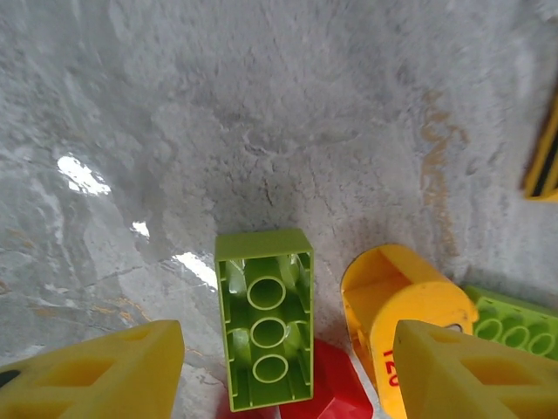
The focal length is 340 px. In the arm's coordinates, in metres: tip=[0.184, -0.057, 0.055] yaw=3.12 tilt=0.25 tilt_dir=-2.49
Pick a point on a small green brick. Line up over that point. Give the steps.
Small green brick: pixel (264, 270)
Where the gripper would land: (274, 294)
Offset right in the picture ≈ -0.003 m
Offset up in the picture ≈ 0.008 m
Picture right, in the arm's axes = (cos(yaw), sin(yaw)) = (cos(3.12), sin(3.12)) = (-1.000, 0.022)
Picture up, in the arm's axes = (-sin(yaw), cos(yaw)) = (-0.022, -1.000)
Move = offset right × picture right + offset up × picture up = -0.003 × (-1.000, 0.022) + 0.008 × (-0.022, -1.000) = (0.003, -0.008) m
Goal = tip + move = (0.184, -0.057) + (0.003, -0.008) = (0.187, -0.065) m
Length of the move = √(0.003² + (-0.008)²) = 0.009 m
Lined up to begin with (within 0.02 m)? 0.009 < 0.02, so yes
